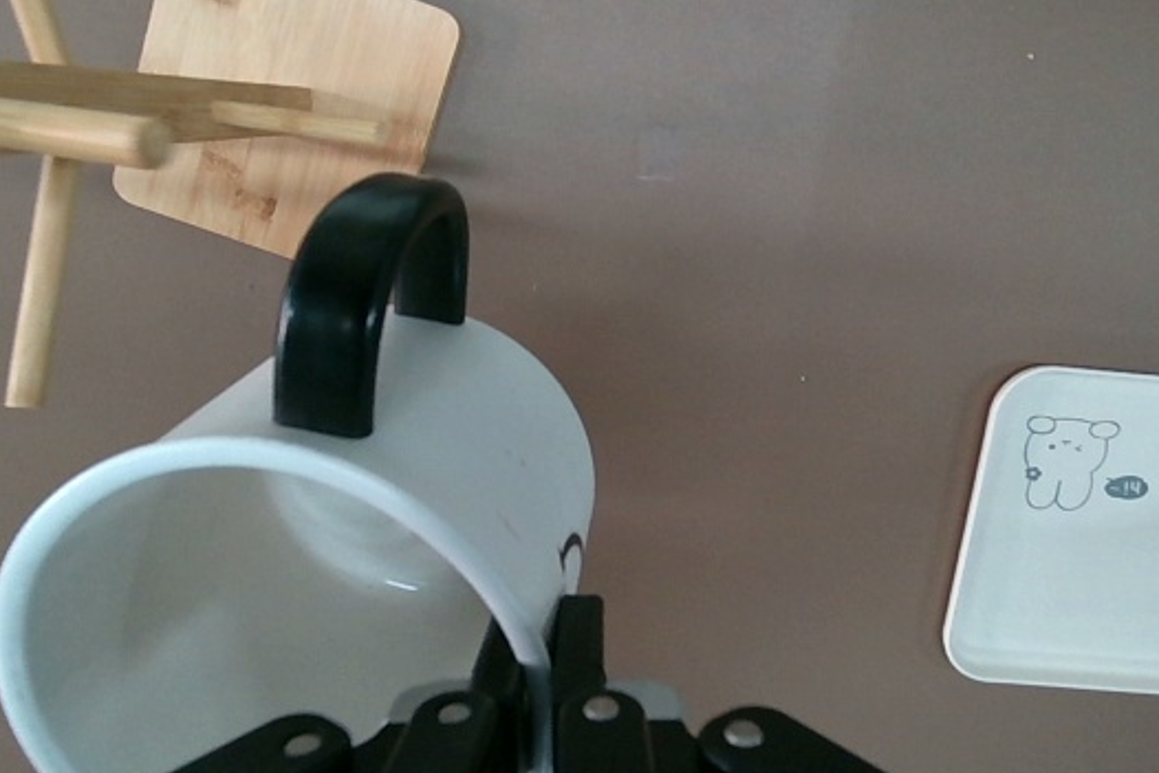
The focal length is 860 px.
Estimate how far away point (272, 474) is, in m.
0.21
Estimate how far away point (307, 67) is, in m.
0.47
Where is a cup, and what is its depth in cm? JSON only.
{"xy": [276, 560], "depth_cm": 20.2}
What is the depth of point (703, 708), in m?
0.57
